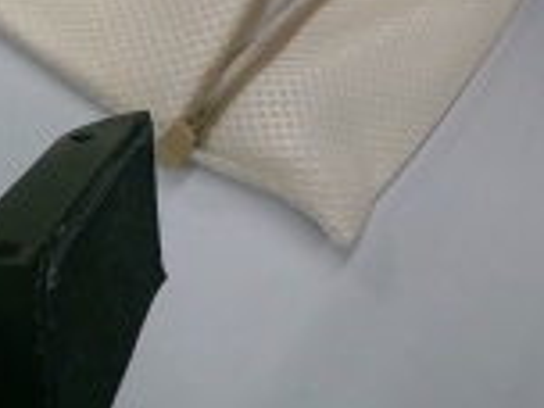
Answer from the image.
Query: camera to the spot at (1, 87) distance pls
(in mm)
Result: 268 mm
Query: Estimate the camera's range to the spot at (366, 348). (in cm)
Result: 25.9 cm
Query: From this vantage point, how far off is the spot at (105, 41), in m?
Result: 0.268 m
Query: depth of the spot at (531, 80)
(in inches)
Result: 11.9 in
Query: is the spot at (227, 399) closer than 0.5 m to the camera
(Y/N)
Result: Y
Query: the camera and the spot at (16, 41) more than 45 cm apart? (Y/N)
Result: N
